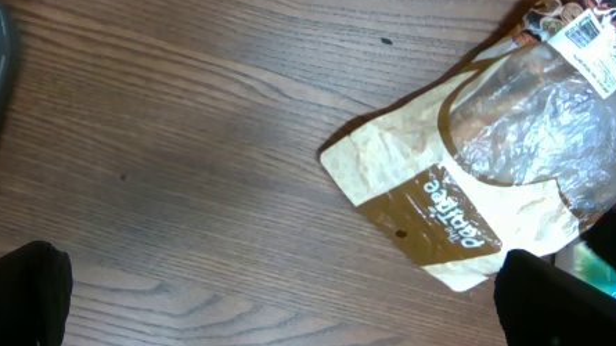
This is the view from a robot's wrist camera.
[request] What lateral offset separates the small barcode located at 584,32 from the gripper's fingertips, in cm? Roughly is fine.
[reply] right by 20 cm
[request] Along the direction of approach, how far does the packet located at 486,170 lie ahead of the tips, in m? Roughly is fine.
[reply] ~0.16 m
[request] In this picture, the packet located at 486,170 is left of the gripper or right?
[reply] right
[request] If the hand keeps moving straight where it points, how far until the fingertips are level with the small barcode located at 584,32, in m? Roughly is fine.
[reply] ~0.21 m
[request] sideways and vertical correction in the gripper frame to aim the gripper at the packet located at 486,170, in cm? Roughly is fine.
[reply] right by 13 cm, then down by 8 cm
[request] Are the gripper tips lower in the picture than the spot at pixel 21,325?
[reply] no
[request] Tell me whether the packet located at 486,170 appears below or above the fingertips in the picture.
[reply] above
